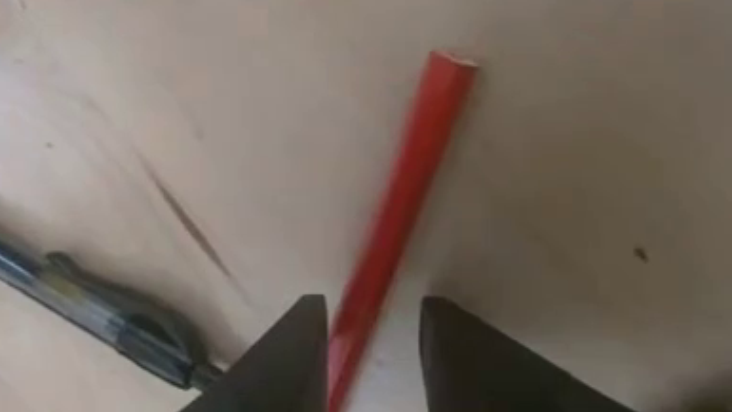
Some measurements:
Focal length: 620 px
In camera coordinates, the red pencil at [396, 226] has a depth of 10 cm.
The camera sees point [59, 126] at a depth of 13 cm.
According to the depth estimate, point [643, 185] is 9 cm from the camera.
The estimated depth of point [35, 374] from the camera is 16 cm.
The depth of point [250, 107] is 11 cm.
